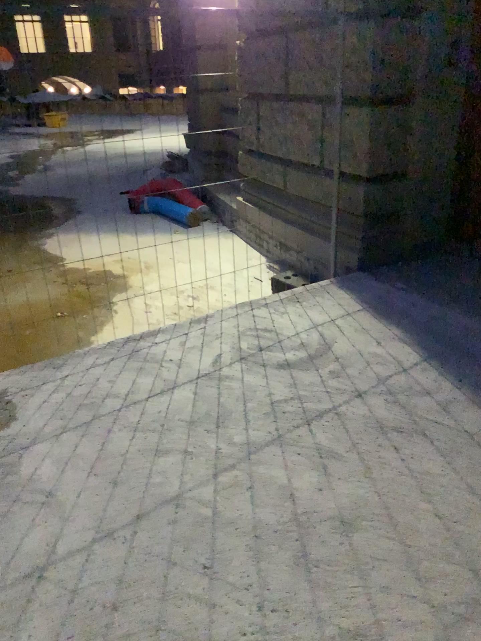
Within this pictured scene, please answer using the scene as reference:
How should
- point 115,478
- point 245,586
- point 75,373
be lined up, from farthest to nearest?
1. point 75,373
2. point 115,478
3. point 245,586

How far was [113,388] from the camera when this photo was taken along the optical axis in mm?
2674

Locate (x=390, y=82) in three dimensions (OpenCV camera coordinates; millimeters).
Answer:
(1001, -1528, 3520)

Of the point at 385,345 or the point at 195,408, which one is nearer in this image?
the point at 195,408

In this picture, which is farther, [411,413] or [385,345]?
[385,345]

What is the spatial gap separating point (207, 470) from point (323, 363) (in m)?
0.95

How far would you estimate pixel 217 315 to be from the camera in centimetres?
336

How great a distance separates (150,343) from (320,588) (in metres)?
1.77

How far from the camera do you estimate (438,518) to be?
5.92ft

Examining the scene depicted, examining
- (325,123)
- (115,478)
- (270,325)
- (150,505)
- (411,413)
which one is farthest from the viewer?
(325,123)

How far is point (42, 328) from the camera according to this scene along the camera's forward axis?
3818 mm

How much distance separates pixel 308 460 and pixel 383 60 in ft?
8.82

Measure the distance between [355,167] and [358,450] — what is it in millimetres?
2256

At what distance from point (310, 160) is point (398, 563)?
2950 millimetres

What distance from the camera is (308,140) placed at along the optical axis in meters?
3.95

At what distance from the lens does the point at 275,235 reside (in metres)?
3.62

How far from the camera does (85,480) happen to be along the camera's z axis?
2072mm

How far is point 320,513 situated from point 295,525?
10 cm

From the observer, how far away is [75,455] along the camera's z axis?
2207 mm

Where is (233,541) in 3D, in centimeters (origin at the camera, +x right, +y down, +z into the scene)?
(-2, 76, 178)

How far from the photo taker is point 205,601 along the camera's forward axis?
1.59 meters

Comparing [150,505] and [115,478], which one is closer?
[150,505]

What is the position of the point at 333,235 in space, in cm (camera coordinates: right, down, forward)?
(68, -57, 388)
